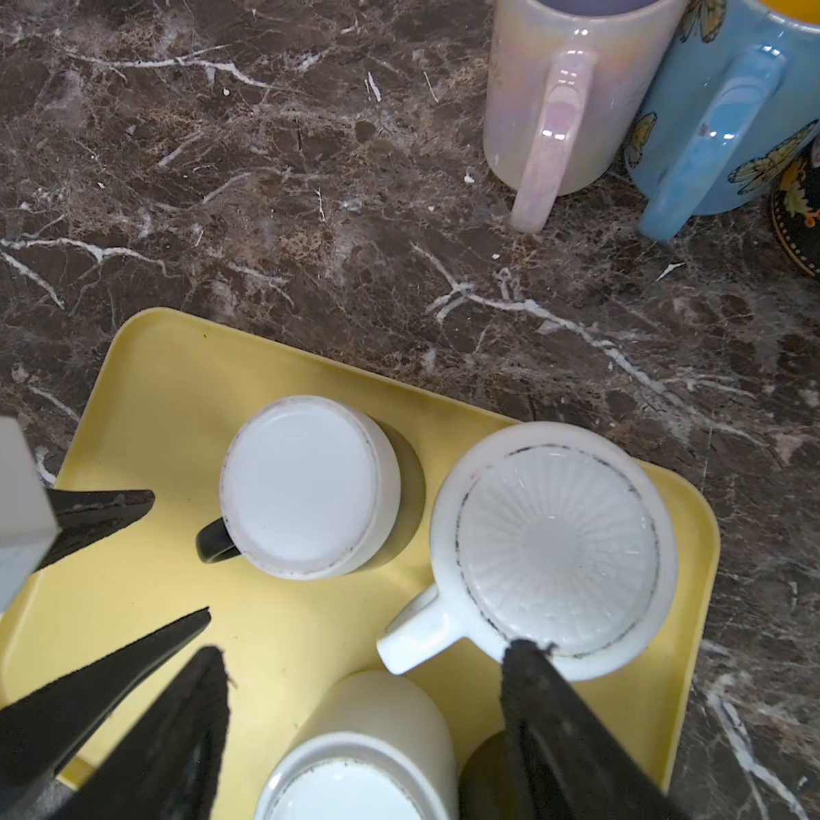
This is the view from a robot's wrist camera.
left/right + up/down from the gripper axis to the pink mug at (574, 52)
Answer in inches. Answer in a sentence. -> The alignment correction needed for the pink mug at (574, 52) in the gripper's own frame is 3.7 in to the right and 5.0 in up.
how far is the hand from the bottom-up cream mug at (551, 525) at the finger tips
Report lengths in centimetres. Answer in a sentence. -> From the end effector fingertips to the bottom-up cream mug at (551, 525) it is 10.9 cm.
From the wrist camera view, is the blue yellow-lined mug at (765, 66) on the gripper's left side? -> no
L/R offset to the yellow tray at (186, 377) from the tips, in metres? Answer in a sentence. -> Compared with the fingertips, the yellow tray at (186, 377) sits off to the side by 0.119 m to the left.
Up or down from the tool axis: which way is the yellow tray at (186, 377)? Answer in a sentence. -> For pointing at the yellow tray at (186, 377), the required vertical shift in the gripper's own frame is down.
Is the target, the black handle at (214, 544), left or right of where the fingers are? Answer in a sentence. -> From the hand's current position, the black handle at (214, 544) is to the left.
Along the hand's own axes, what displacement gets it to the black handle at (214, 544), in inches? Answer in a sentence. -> In the end effector's own frame, reaching the black handle at (214, 544) takes a move of 2.9 in to the left, 2.8 in down and 4.4 in forward.
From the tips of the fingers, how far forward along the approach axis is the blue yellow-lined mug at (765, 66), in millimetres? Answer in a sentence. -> Looking down the gripper's axis, the fingertips are behind the blue yellow-lined mug at (765, 66) by 157 mm.
